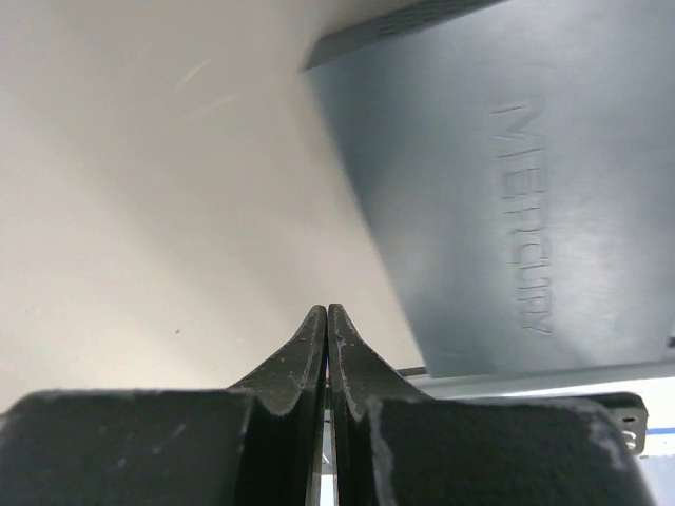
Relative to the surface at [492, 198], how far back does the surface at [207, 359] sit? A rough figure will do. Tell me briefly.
by 6 inches

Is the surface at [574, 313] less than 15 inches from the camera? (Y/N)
Y

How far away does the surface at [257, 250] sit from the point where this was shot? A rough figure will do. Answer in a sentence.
It's 7 inches away.

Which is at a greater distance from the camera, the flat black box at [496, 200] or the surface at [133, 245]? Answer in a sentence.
I'd go with the surface at [133, 245].

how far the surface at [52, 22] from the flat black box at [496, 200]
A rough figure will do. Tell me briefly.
Somewhere around 6 inches.

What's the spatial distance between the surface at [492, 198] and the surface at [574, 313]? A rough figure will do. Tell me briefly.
3 inches or so.

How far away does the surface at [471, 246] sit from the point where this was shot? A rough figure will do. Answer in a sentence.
I'd estimate 6 inches.

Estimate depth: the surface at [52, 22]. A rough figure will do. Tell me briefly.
Close to 5 inches.

